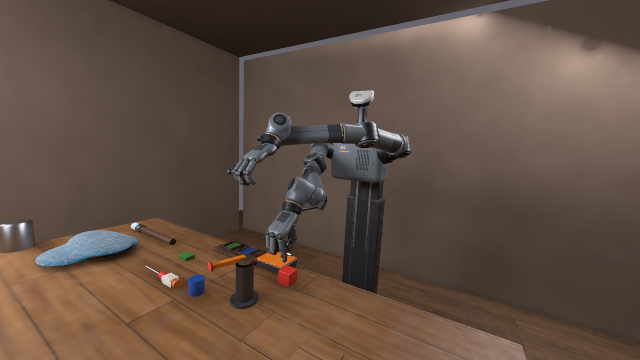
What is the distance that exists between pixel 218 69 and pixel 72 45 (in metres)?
1.325

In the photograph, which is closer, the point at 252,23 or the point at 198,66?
the point at 252,23

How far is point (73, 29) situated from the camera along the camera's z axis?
1.861m

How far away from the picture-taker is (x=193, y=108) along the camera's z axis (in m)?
2.745

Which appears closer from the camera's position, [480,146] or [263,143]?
[263,143]

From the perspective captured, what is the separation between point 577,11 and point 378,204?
200.0cm

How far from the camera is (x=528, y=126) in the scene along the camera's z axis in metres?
1.876

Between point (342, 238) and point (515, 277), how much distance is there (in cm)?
158.6

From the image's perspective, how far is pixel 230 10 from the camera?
2.094 meters

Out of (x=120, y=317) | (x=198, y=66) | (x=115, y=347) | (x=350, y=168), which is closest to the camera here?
(x=115, y=347)

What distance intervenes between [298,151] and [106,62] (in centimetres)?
193.1

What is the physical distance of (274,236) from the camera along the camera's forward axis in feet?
2.259

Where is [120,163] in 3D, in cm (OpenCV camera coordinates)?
(-183.6, -15.2, 221.0)

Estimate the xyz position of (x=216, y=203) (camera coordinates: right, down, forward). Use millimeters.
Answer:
(-1355, 308, 3145)

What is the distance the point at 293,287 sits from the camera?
859mm

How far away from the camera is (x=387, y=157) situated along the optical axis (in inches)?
46.35

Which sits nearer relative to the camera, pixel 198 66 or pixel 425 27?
pixel 425 27

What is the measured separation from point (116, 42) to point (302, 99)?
5.815 ft

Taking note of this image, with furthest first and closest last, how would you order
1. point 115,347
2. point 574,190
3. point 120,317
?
point 574,190 > point 120,317 > point 115,347

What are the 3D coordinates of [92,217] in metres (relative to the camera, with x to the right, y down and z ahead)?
(-1.970, 0.325, 2.080)

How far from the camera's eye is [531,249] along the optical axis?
6.343ft

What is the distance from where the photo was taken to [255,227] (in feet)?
11.483

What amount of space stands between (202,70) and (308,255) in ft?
8.137
